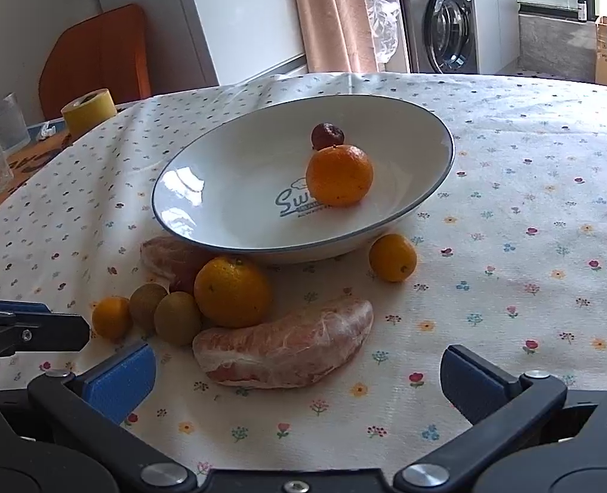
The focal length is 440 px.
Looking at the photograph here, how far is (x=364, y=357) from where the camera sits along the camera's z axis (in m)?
0.203

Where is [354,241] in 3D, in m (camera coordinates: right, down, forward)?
(0.025, -0.003, 0.221)

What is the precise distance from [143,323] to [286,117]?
0.216 m

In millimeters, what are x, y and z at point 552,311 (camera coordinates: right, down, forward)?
(124, 32, 195)

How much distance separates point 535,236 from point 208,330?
192mm

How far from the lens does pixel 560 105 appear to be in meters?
0.366

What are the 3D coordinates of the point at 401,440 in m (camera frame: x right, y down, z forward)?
(0.040, 0.078, 0.165)

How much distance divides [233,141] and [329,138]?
0.081 metres

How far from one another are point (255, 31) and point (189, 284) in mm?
1034

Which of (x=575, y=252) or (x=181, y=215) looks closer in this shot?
(x=575, y=252)

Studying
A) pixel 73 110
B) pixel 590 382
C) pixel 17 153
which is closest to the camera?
pixel 590 382

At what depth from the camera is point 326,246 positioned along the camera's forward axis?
216 millimetres

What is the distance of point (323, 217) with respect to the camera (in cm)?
28.7

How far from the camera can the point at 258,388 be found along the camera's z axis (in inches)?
7.89

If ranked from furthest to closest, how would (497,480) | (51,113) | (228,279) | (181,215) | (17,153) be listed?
(51,113)
(17,153)
(181,215)
(228,279)
(497,480)

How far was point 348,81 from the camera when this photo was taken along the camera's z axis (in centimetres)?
49.4

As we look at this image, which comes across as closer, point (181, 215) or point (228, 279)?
point (228, 279)

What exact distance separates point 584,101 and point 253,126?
1.081 ft

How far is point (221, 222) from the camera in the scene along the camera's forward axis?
305mm

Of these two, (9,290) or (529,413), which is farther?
(9,290)

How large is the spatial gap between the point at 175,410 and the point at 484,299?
0.162 meters

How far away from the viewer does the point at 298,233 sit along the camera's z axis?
28.0 centimetres

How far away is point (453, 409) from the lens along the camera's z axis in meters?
0.171
